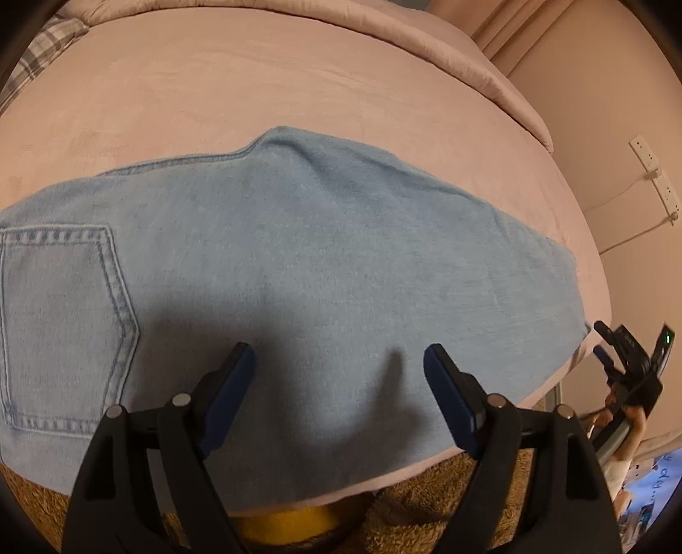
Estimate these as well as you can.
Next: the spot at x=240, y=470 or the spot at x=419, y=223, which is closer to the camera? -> spot at x=240, y=470
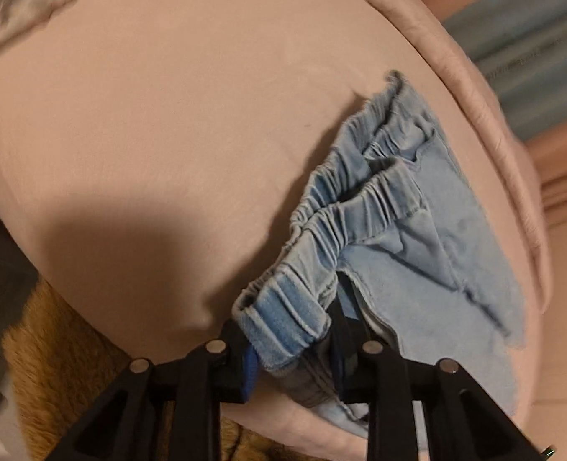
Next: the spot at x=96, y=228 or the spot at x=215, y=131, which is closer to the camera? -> spot at x=96, y=228
